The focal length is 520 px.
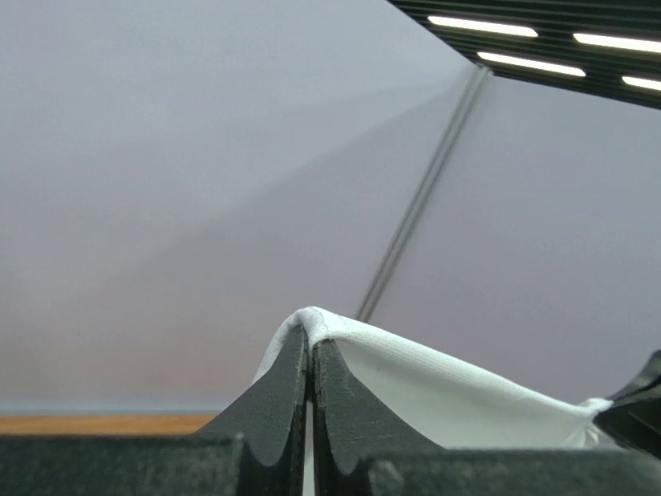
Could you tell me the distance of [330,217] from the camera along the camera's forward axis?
1.00m

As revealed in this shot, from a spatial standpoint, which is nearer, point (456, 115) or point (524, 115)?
point (524, 115)

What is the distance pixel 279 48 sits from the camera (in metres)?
0.81

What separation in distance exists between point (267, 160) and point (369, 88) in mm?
221

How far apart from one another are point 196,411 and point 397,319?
467 mm

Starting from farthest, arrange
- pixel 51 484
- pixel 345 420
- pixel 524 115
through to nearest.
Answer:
1. pixel 524 115
2. pixel 345 420
3. pixel 51 484

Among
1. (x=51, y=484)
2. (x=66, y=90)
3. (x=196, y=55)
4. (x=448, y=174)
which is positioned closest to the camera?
(x=51, y=484)

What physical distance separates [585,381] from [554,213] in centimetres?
28.1

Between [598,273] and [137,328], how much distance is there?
79.0 centimetres

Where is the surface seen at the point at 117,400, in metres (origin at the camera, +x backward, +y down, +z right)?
(-0.976, 0.293, -0.411)

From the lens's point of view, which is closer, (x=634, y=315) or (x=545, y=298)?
(x=634, y=315)

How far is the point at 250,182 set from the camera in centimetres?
89.1

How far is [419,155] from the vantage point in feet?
3.45

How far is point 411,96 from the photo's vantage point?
97.8cm

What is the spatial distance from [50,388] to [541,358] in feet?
2.82

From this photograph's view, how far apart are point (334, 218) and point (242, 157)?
233mm

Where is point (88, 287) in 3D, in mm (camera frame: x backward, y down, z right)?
(-844, 66, -401)

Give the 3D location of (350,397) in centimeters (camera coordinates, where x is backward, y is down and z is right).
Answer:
(-9.1, 2.6, 0.4)

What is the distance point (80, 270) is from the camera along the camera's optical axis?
82.6 cm

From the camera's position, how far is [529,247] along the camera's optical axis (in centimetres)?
92.0

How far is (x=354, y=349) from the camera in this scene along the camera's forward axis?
170 millimetres

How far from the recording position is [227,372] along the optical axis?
3.490ft

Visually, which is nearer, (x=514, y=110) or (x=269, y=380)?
(x=269, y=380)
